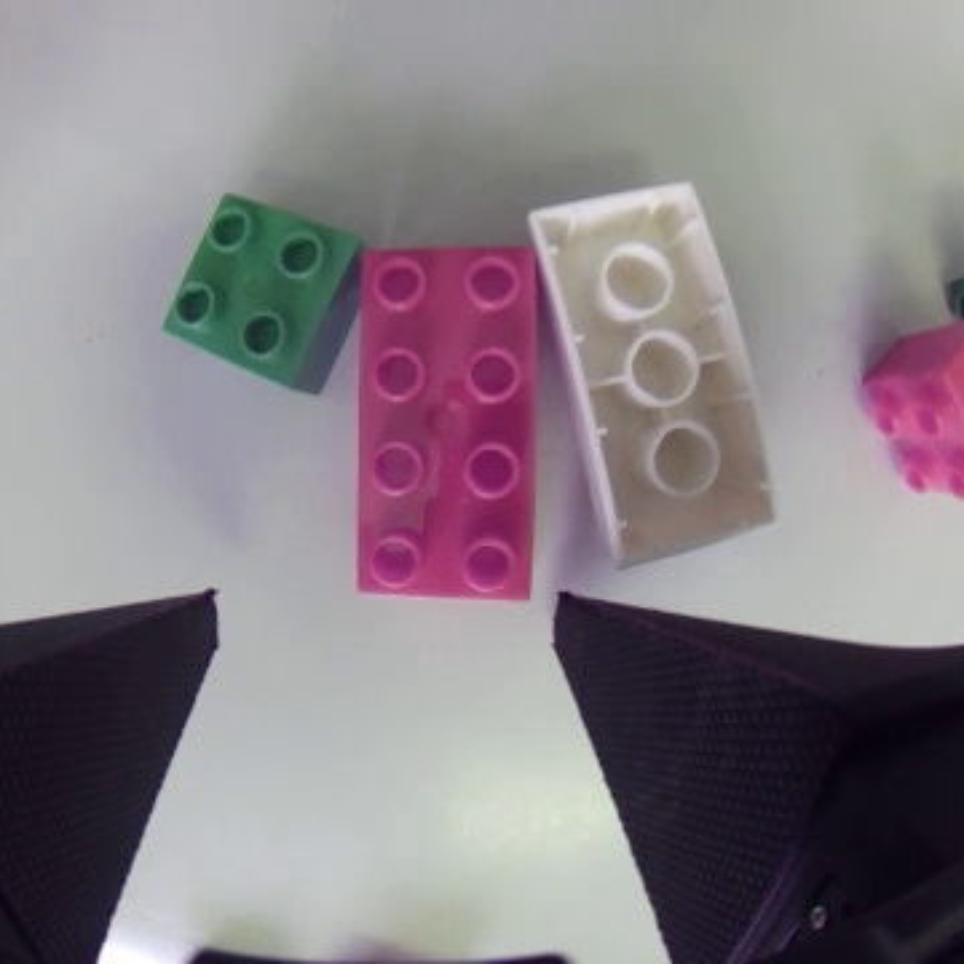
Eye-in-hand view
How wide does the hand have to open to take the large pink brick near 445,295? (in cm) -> 3.0 cm
